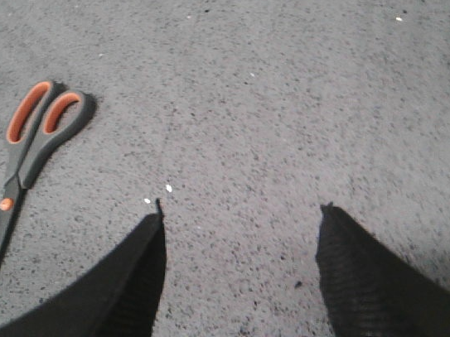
Input: Along the gripper's forward direction, how far do the fingertips have left to the scissors at (37, 130) in inches?
Output: Roughly 9.2 inches.
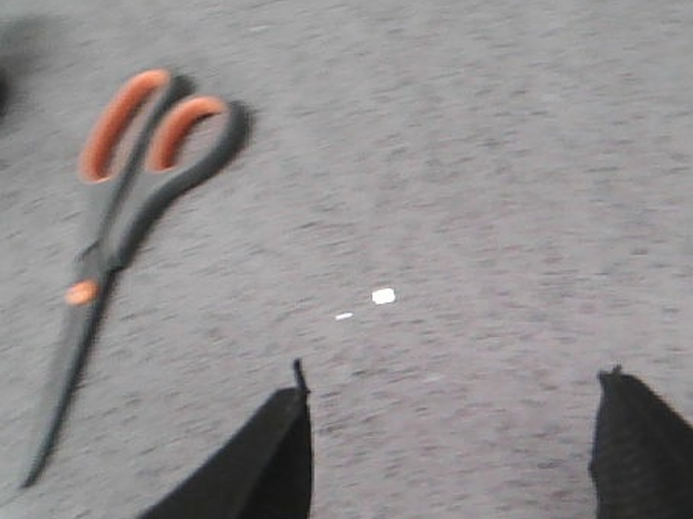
Input: Along the gripper's forward direction, how far do the fingertips have left to the scissors at (135, 180) in inches?
Output: Roughly 9.1 inches.
